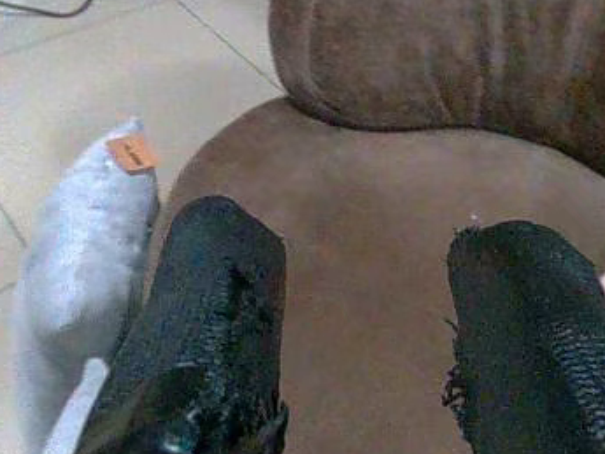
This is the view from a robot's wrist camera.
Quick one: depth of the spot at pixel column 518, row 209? approx. 0.677 metres
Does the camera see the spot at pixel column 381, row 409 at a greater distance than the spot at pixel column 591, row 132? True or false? false
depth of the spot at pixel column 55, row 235 approx. 0.664 metres
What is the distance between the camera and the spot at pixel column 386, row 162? approx. 0.713 metres
